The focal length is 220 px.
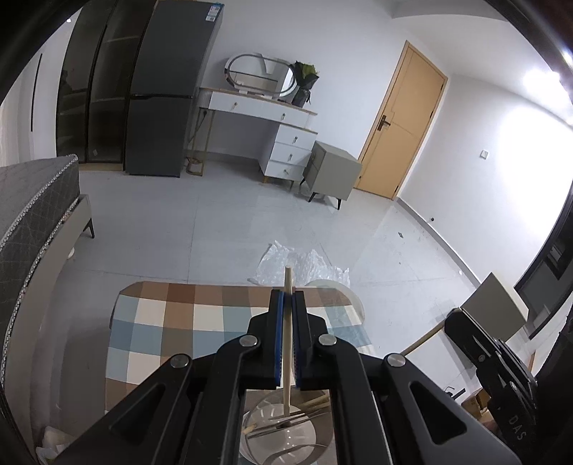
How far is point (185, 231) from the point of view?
111.9 cm

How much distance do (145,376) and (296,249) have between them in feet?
3.581

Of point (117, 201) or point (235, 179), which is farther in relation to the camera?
point (235, 179)

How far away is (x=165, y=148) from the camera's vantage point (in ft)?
4.455

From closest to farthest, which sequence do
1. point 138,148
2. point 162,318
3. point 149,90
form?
point 162,318, point 149,90, point 138,148

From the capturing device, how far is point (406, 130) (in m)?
2.305

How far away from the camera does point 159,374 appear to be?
0.053 metres

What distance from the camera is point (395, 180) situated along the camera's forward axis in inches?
110.62

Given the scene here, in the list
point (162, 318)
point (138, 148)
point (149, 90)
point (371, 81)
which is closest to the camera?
point (162, 318)

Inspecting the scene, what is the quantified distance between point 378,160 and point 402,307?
2.043 m

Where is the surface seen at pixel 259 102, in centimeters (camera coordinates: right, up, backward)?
(-19.3, 103.7, -137.7)

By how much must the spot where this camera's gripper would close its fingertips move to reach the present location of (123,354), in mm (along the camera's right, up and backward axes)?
(-296, -167, -155)

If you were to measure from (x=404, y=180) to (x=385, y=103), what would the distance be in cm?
123.4

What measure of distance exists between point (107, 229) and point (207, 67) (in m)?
1.581

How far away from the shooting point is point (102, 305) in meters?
0.618

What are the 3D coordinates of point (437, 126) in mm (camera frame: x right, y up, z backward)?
(2115, 1650, -2217)

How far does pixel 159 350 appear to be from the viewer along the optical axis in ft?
1.066

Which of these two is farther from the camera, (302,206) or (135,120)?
(302,206)

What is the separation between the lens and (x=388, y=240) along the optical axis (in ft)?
6.036

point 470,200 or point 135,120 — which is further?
point 470,200

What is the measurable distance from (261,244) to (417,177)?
2.646m

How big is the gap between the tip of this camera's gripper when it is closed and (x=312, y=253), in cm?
108.3

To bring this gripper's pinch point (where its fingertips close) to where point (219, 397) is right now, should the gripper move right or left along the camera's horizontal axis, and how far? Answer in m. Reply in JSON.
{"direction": "left", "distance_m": 0.018}

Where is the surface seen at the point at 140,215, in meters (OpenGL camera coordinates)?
(-0.854, 0.170, -1.091)

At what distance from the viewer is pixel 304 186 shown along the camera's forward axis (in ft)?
7.178

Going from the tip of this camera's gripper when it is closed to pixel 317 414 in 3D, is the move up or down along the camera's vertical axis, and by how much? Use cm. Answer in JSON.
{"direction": "down", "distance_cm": 17.0}

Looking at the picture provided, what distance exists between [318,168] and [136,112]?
4.899 feet
